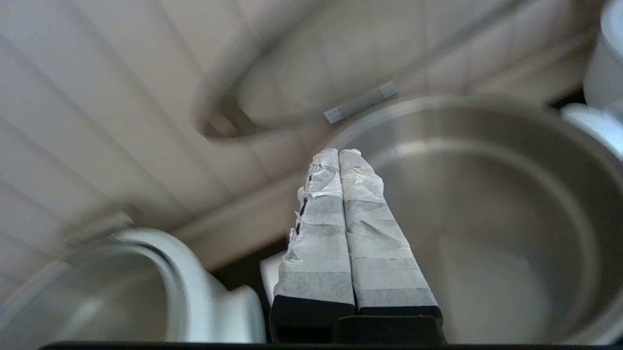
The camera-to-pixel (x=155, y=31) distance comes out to 36.0 cm.
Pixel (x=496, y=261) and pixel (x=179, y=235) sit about 46.1 cm from each other.
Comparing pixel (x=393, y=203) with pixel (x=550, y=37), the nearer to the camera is pixel (x=393, y=203).
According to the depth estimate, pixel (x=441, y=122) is 42.3 cm from the camera.
